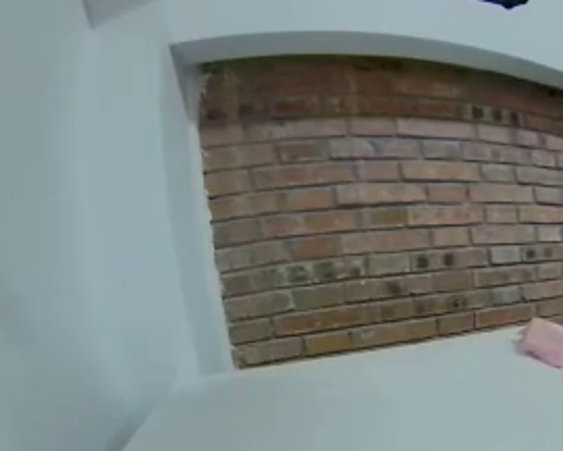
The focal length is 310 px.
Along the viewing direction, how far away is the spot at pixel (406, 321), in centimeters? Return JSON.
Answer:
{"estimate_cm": 73.4}
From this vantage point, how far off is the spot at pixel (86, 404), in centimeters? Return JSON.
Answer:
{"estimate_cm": 41.5}
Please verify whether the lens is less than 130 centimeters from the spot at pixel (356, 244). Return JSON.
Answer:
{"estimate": true}
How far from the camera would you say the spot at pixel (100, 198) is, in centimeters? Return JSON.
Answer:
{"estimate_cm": 56.0}
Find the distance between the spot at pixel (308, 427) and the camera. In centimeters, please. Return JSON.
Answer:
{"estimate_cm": 35.7}
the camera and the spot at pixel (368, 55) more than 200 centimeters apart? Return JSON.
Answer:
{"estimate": false}
